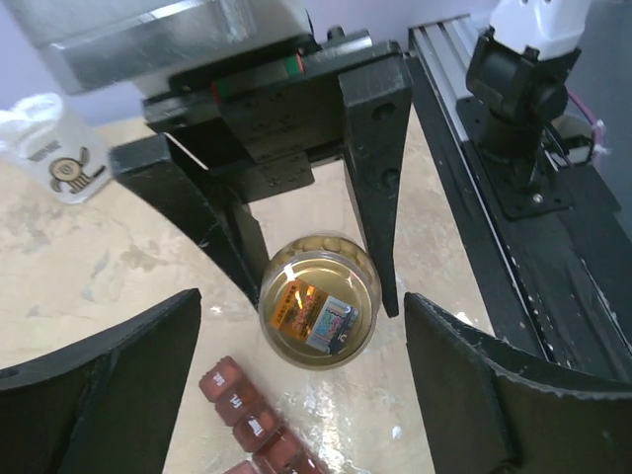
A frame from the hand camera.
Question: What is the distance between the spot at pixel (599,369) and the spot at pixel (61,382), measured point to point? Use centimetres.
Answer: ~39.4 cm.

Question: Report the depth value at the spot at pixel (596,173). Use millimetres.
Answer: ~423 mm.

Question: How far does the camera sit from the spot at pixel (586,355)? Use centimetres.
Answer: ~33.4 cm.

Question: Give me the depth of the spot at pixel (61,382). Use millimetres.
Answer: ~68 mm.

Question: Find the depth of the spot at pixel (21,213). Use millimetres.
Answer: ~574 mm.

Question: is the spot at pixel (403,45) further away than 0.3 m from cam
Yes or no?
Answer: Yes.

